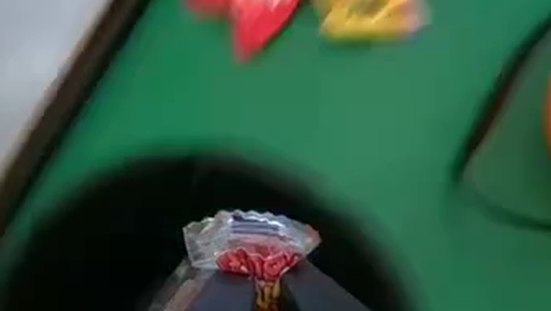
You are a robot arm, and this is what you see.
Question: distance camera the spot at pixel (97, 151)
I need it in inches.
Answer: 14.2

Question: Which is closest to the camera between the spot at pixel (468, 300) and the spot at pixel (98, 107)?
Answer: spot at pixel (468, 300)

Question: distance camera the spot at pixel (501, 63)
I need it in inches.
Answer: 14.5

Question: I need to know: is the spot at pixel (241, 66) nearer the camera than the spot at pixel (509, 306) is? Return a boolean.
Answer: false

